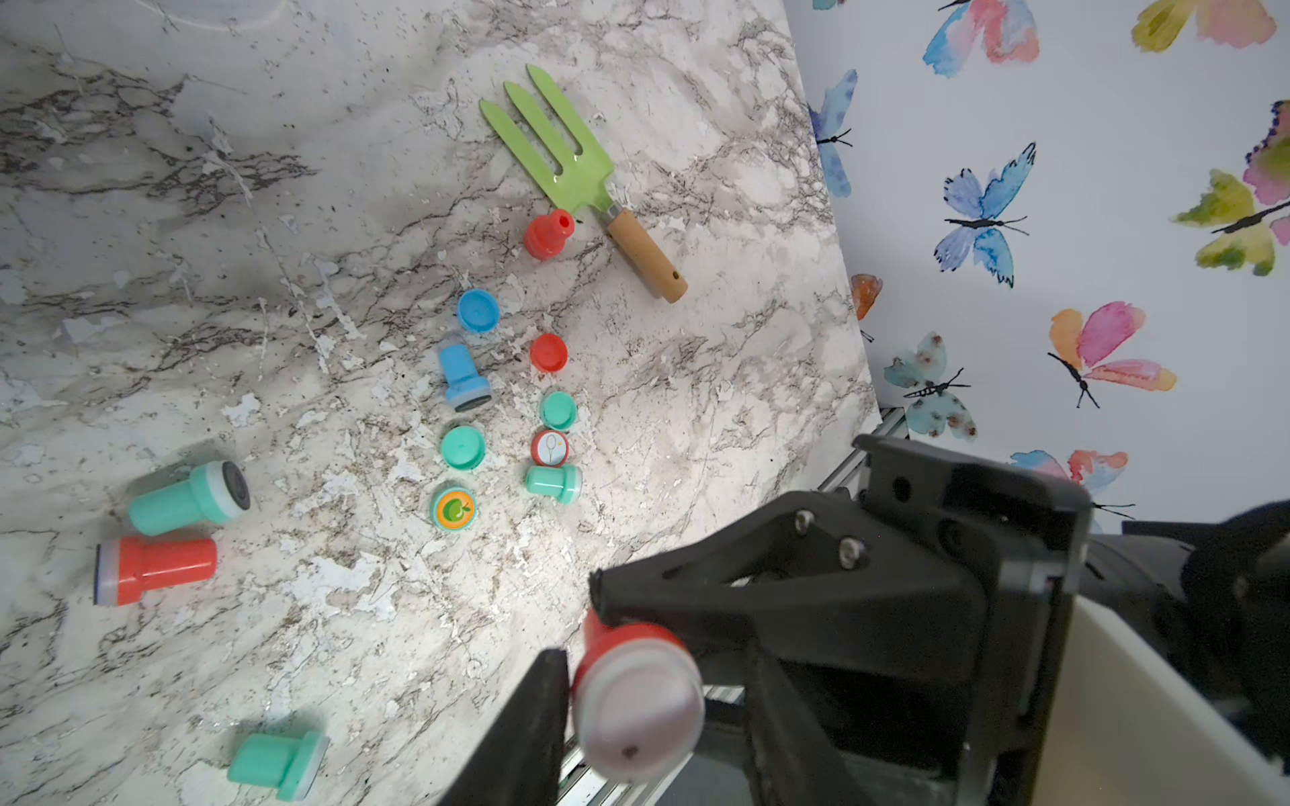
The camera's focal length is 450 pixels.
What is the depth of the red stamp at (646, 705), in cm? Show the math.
Actual size ≈ 2.5 cm
Endpoints: (571, 690), (704, 717)
Size in the image = √((704 − 571)² + (717 − 690)²) = 136 px
Distance from the camera = focal length × actual size / size in the image = 450 × 2.5 / 136 = 8.3 cm
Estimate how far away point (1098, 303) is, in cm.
50.2
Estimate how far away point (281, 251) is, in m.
0.239
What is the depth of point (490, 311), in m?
0.301
